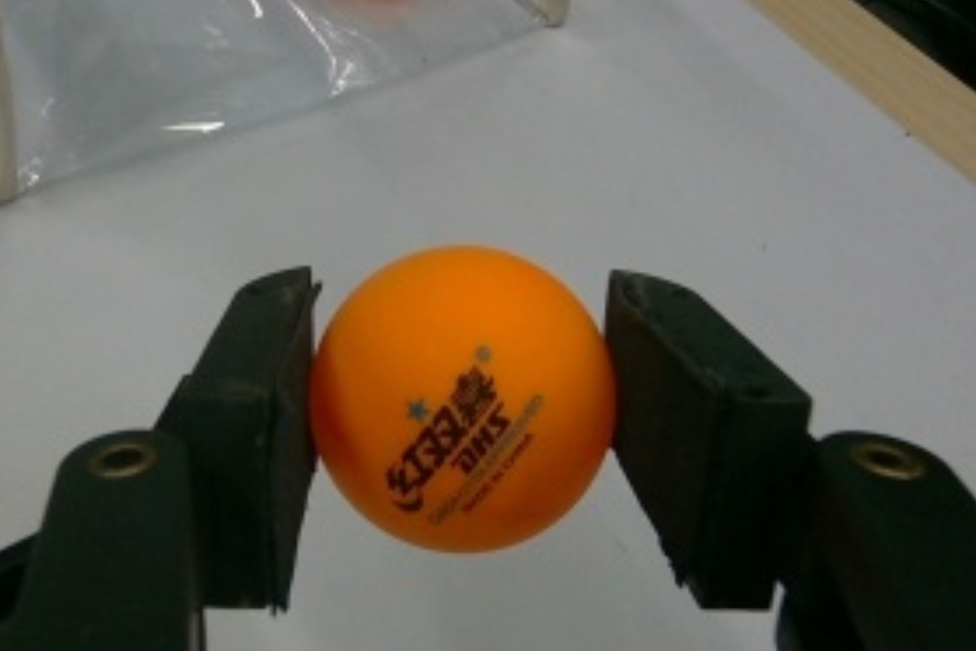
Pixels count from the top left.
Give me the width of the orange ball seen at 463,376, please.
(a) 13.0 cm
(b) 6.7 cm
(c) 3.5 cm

(c)

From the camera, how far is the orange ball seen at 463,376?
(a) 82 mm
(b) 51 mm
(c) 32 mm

(a)

